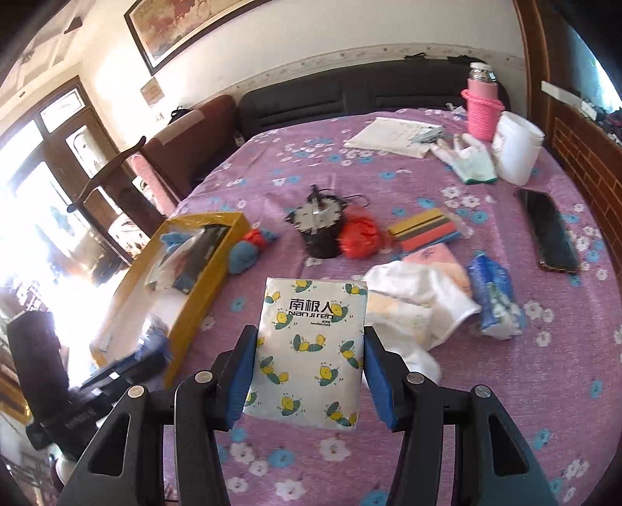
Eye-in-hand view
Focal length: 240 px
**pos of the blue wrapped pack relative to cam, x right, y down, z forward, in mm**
160, 23, 157

